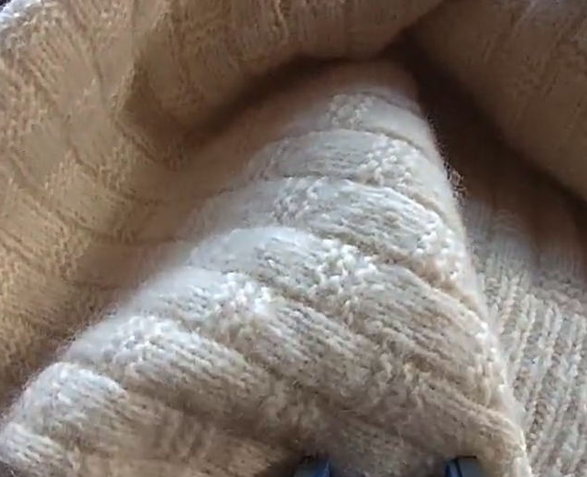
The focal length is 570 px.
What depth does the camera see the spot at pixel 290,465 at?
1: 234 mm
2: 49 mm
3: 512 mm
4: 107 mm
4
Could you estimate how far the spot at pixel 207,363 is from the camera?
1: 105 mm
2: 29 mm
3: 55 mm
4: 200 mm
1
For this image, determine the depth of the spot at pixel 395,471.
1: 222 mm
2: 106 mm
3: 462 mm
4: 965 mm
2
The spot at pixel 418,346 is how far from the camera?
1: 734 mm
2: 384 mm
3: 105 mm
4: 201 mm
3
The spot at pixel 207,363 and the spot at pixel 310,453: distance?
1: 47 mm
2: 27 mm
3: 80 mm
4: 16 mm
2
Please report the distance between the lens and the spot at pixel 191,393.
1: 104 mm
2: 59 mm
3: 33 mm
1
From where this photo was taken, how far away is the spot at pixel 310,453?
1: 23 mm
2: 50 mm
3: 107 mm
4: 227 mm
3
